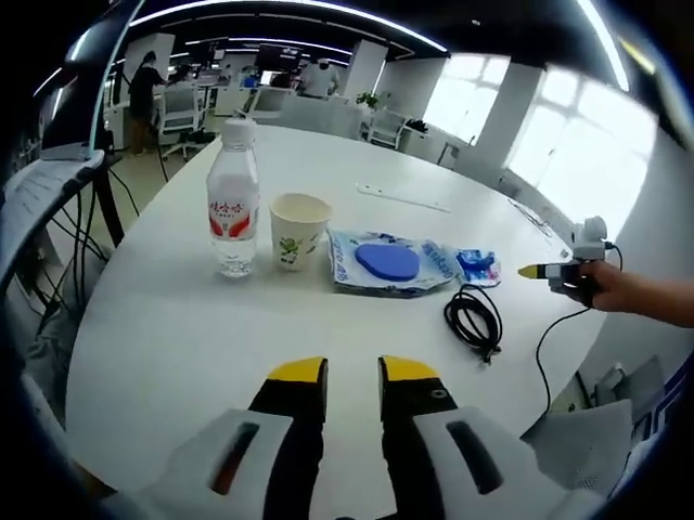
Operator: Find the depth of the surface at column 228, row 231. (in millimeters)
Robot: About 202 millimeters.
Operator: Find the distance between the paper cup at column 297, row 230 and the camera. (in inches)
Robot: About 9.4 inches.
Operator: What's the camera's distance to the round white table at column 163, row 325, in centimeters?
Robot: About 17.0 centimeters.
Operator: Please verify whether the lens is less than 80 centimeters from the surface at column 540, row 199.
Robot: No.
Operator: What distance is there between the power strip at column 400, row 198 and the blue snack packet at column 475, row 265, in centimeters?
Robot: About 27.0 centimeters.
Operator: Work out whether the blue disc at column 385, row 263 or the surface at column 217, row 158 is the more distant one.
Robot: The blue disc at column 385, row 263.
